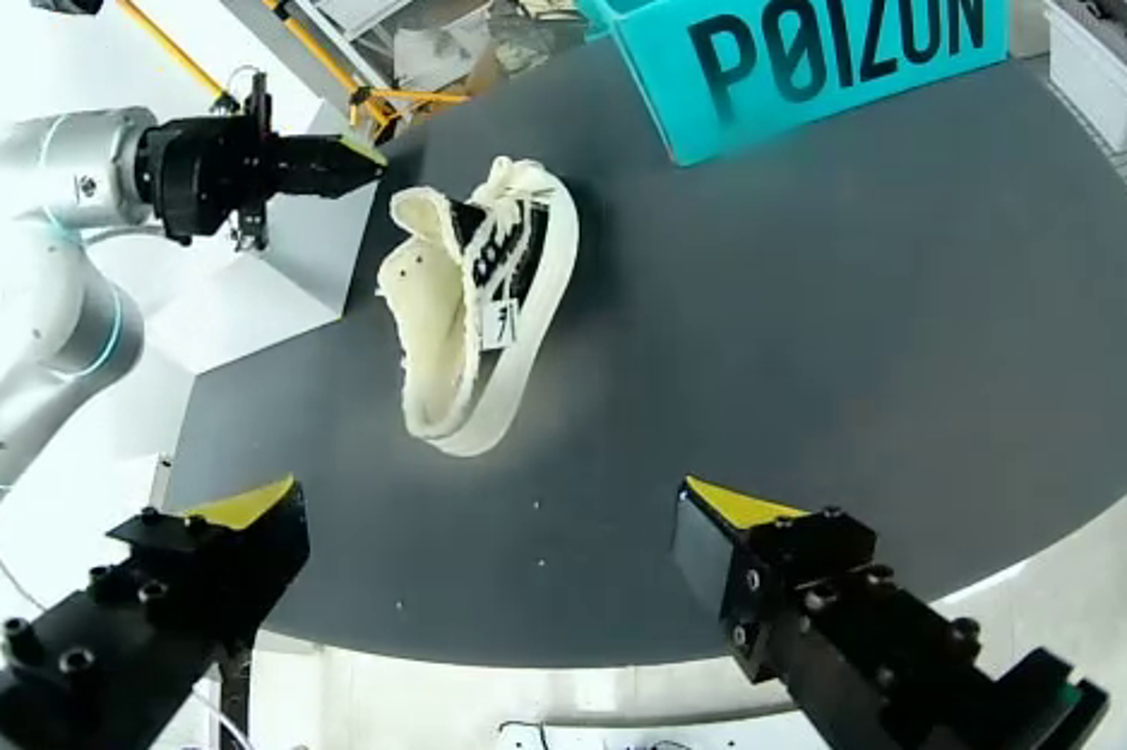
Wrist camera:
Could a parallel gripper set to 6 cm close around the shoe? No.
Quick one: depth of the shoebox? Its depth is about 27.2 cm.
